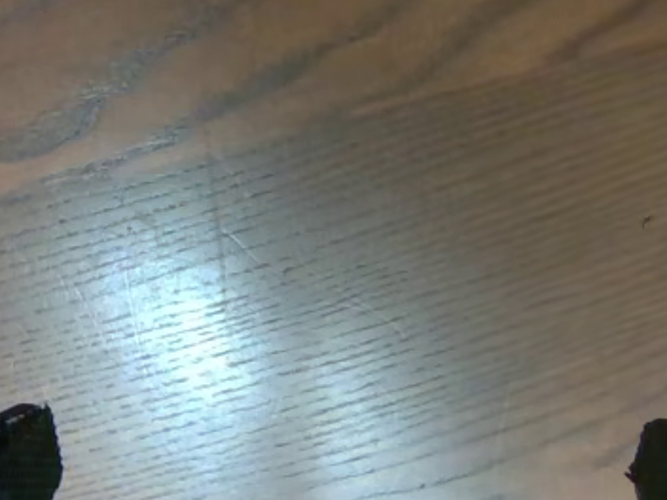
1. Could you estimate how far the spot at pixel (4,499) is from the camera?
8.5 cm
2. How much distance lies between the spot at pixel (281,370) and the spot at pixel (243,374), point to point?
1.4 cm
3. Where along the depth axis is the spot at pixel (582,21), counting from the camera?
18.8 cm
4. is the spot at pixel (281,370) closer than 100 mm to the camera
no
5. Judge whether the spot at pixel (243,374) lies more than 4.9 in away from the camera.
yes
